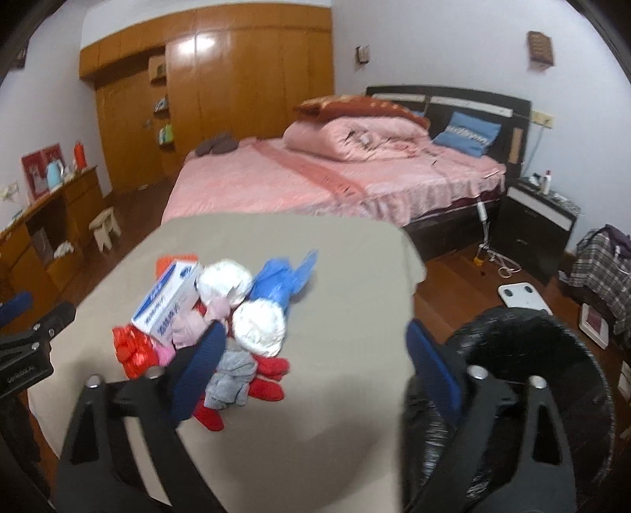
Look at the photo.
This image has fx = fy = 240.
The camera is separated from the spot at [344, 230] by 45.2 centimetres.
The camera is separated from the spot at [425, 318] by 89.3 centimetres.
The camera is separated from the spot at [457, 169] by 110.6 centimetres.
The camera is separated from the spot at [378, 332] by 26.5 centimetres.
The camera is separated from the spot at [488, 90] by 110.5 centimetres.
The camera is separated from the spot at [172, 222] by 53.6 centimetres.
